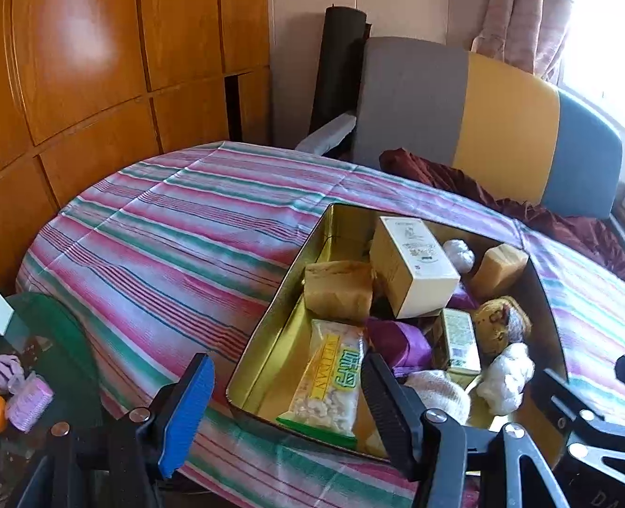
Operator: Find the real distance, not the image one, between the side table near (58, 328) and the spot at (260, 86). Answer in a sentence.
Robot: The real-world distance between the side table near (58, 328) and the spot at (260, 86) is approximately 1267 mm.
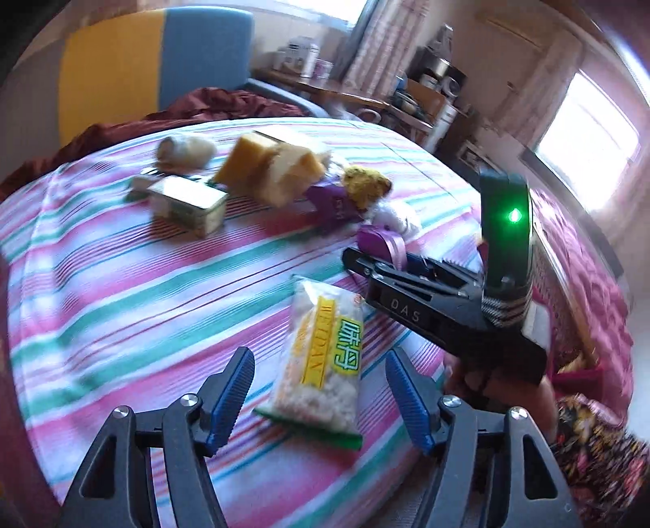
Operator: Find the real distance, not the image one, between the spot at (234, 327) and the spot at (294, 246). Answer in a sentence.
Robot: The real-world distance between the spot at (234, 327) and the spot at (294, 246) is approximately 97 mm.
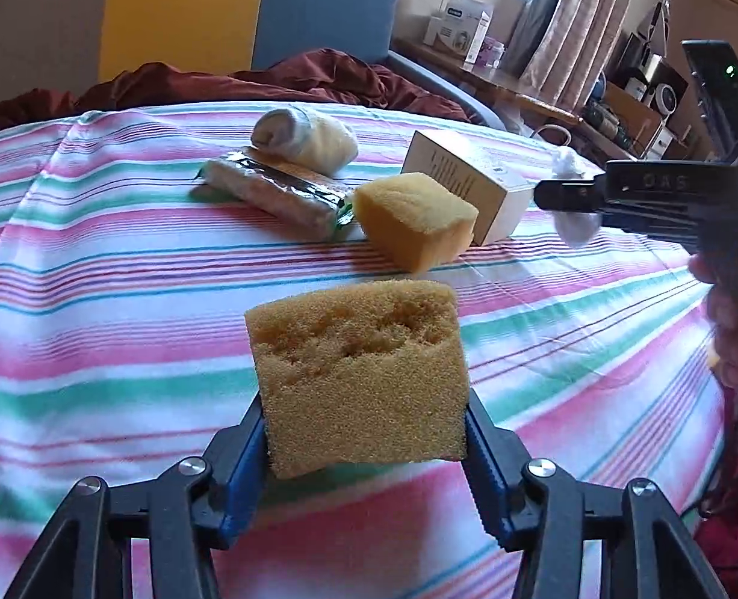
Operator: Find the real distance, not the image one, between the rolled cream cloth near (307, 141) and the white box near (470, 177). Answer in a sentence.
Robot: The real-world distance between the rolled cream cloth near (307, 141) and the white box near (470, 177) is approximately 118 mm.
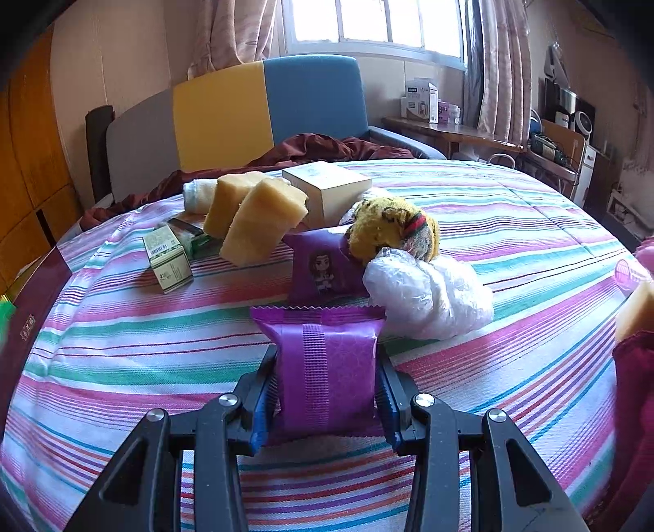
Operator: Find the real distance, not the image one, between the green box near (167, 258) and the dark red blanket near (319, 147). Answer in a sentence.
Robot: The real-world distance between the green box near (167, 258) and the dark red blanket near (319, 147) is approximately 524 mm.
